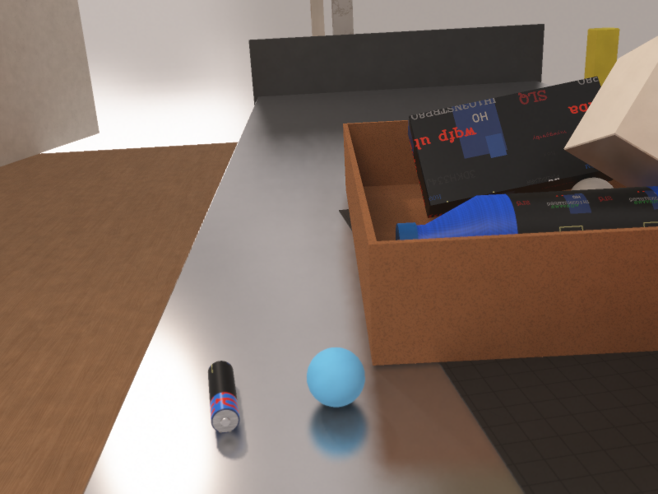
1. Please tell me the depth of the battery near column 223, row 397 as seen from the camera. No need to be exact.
0.34 m
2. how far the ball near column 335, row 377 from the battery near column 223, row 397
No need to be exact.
0.06 m
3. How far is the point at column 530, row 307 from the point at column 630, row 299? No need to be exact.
0.06 m
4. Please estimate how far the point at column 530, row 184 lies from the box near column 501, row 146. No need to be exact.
0.04 m
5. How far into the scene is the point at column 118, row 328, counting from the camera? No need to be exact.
2.06 m
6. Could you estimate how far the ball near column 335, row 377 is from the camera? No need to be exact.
0.34 m
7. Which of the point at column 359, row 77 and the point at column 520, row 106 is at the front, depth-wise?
the point at column 520, row 106
